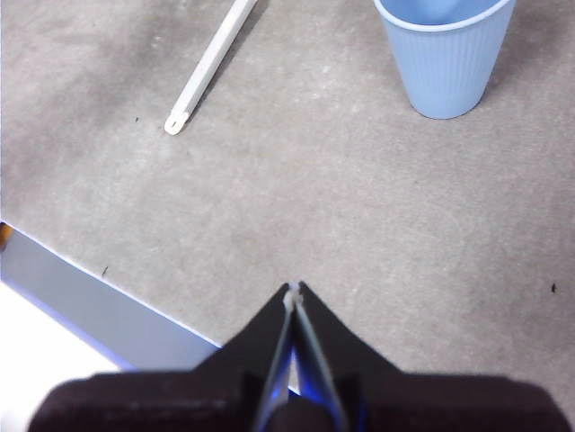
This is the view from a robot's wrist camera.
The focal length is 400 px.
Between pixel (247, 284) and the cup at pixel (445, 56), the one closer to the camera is the cup at pixel (445, 56).
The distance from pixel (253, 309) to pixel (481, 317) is sixteen centimetres.
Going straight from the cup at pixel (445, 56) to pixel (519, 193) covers eleven centimetres.
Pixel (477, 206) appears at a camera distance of twenty-eight centimetres.
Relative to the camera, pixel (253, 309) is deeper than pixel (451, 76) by four centimetres.
